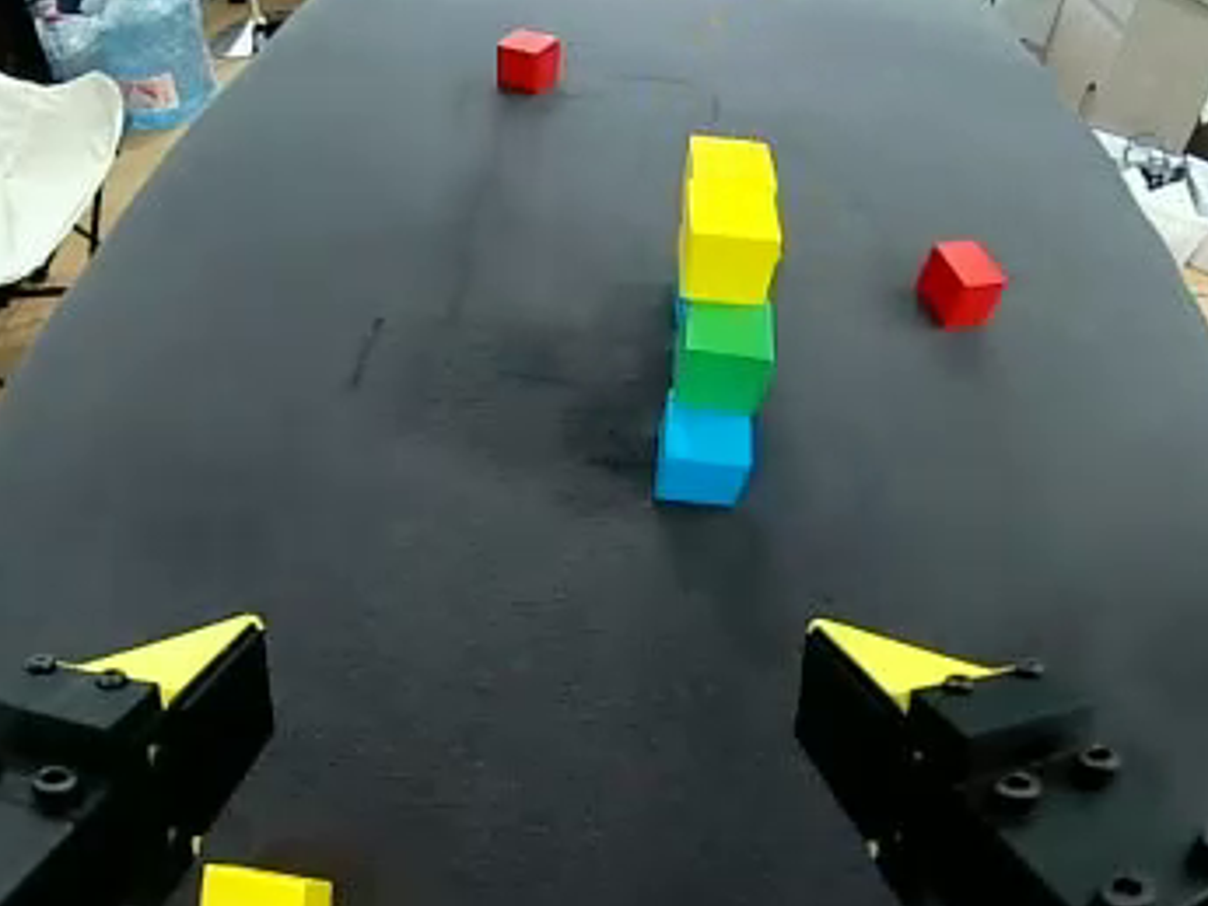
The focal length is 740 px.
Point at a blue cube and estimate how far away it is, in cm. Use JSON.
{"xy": [702, 442], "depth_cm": 24.8}
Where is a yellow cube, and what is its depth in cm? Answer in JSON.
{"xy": [733, 239], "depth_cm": 23.1}
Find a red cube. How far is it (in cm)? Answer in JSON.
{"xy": [961, 285], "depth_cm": 30.1}
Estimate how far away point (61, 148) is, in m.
1.142
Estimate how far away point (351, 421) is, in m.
0.293
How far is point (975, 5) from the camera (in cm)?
61.9
